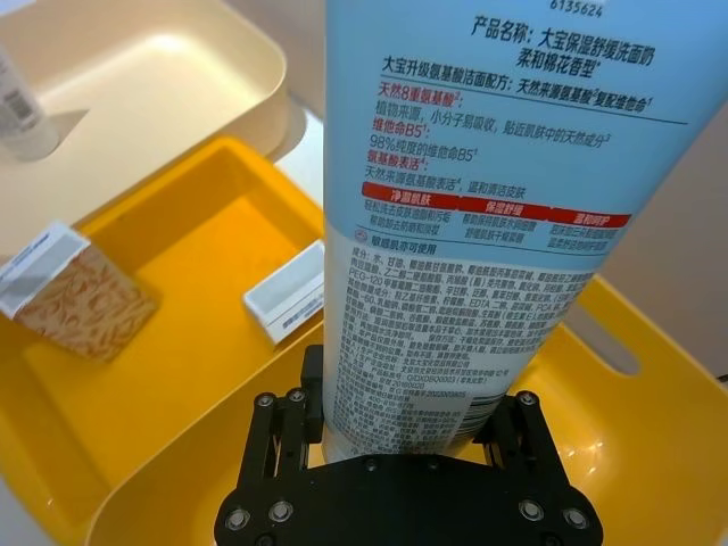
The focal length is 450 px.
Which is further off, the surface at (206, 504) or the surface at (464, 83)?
surface at (206, 504)
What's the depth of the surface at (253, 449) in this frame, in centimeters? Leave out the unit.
13.4
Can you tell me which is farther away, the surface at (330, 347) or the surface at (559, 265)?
surface at (330, 347)
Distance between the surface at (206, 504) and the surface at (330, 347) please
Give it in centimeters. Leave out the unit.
21.1
